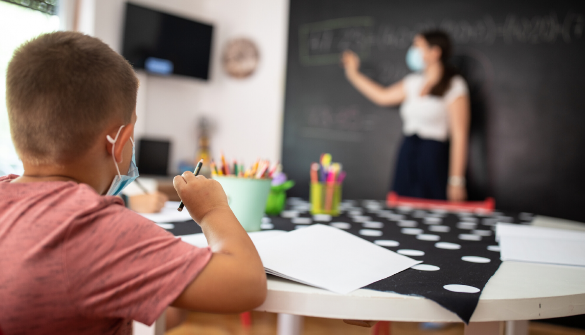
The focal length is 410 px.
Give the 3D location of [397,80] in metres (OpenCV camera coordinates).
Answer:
(0.68, -0.56, 2.61)

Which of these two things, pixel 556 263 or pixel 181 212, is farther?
pixel 181 212

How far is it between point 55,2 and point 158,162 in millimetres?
1219

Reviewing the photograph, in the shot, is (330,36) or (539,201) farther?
(330,36)

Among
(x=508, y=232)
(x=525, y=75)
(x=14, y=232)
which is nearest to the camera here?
(x=14, y=232)

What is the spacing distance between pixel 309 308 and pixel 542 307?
0.97 ft

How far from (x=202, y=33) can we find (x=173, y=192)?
1.37m

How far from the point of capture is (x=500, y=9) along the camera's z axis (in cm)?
233

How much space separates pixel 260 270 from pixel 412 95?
2.22 metres

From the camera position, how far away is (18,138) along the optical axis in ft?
1.51

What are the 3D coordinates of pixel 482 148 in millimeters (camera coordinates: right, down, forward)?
(1091, -107, 2344)

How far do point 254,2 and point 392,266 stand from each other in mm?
3103

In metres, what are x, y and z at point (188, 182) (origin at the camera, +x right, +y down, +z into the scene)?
(-0.15, 0.02, 0.58)

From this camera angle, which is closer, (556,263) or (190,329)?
(556,263)

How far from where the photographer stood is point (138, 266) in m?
0.42

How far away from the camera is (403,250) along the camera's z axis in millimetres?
729

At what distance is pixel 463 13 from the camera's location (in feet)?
8.00

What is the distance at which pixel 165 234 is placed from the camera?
1.50 ft

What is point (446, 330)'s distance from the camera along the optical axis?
6.57ft

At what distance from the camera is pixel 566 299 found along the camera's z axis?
52cm

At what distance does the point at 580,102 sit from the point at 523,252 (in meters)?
1.81

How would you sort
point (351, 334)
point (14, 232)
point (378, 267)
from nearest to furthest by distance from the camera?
point (14, 232) < point (378, 267) < point (351, 334)

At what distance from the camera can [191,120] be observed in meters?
3.42
